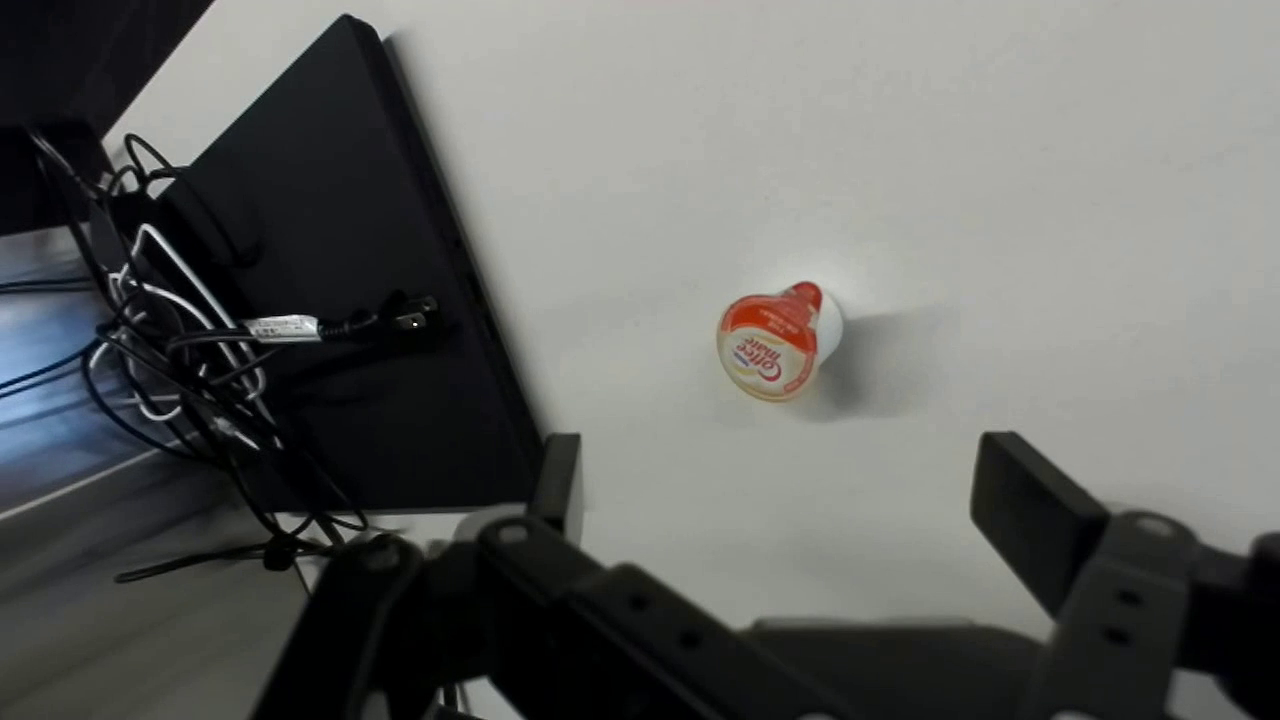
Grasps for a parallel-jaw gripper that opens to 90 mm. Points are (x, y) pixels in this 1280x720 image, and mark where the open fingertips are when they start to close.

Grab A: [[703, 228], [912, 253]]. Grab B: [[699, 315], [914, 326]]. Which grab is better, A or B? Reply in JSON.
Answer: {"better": "B", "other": "slips"}

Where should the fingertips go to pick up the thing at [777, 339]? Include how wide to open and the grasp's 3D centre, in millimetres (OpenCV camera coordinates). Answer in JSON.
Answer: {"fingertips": [[751, 254], [850, 398]], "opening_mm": 58, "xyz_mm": [52, -13, 243]}

